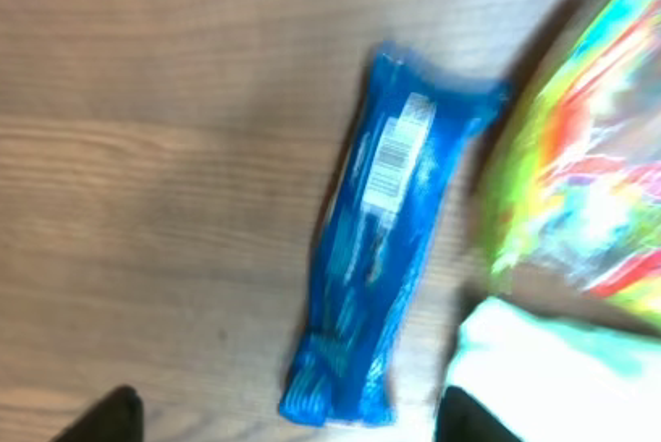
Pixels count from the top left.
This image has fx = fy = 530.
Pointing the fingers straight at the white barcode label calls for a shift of 0.050 m to the right and 0.013 m up.
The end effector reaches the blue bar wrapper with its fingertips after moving 0.060 m to the right, 0.023 m up and 0.140 m forward.
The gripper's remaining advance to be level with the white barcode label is 0.139 m.
